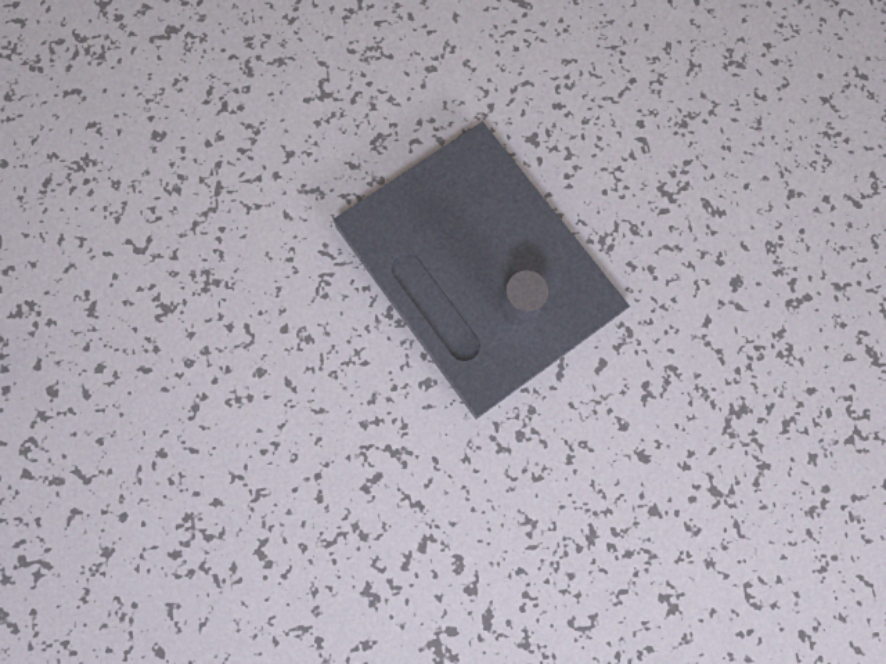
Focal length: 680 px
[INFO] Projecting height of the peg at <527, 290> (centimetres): 3
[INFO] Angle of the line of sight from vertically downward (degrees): 12
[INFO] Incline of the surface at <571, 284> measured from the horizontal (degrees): 0
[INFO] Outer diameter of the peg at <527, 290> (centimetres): 2
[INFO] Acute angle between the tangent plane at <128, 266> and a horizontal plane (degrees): 0
